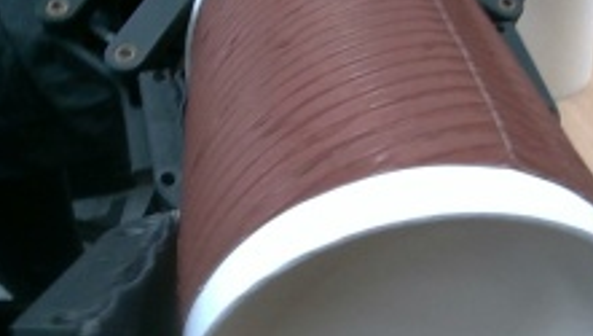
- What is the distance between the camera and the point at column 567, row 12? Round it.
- Approximately 0.32 m.
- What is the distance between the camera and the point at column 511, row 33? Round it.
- Approximately 0.17 m.
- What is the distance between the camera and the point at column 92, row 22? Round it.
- Approximately 0.17 m.
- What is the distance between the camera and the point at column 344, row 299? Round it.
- Approximately 0.07 m.
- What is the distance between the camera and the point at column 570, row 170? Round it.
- Approximately 0.07 m.
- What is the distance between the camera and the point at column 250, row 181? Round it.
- Approximately 0.07 m.
